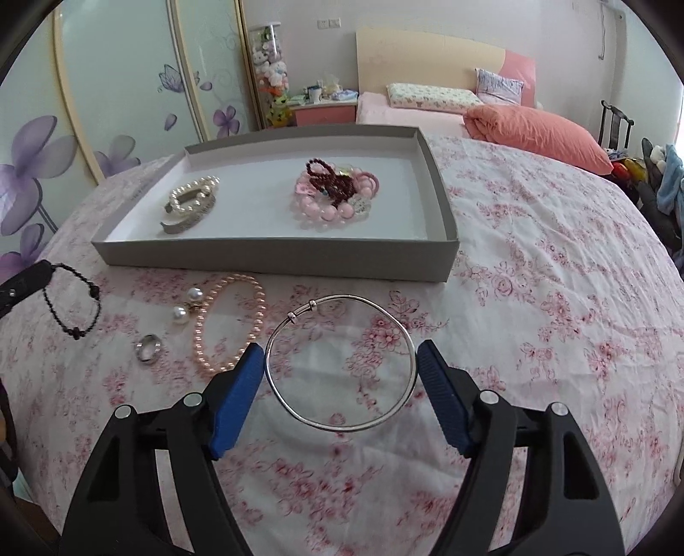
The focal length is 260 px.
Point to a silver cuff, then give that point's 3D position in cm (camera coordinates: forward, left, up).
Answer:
[187, 220], at (21.6, 14.6, 5.4)

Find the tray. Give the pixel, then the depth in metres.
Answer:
(273, 257), 0.157 metres

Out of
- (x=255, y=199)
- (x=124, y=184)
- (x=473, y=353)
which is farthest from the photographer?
(x=124, y=184)

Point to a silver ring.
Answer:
(147, 347)

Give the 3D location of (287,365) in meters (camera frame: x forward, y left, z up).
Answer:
(0.132, 0.029, -0.047)

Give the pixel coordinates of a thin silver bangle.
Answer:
(339, 364)

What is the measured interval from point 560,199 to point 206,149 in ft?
1.539

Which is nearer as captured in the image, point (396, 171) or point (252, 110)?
point (396, 171)

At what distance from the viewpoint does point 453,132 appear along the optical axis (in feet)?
3.642

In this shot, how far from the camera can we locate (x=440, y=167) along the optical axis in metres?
0.262

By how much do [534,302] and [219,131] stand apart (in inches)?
74.16

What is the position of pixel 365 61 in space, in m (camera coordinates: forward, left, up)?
(1.483, -0.180, 1.620)

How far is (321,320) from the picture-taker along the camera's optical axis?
14.9 centimetres

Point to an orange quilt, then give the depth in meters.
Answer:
[539,135], 0.732 meters

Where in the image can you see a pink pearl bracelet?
[228, 325]

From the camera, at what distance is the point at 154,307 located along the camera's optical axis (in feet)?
0.534

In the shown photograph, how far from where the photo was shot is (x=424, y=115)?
4.194 ft

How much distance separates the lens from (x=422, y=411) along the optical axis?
0.111m

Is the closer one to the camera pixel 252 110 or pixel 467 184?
pixel 467 184

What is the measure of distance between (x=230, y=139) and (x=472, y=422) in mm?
379

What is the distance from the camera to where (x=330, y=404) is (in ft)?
0.386

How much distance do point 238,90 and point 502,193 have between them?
6.898ft

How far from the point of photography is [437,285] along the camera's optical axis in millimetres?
159
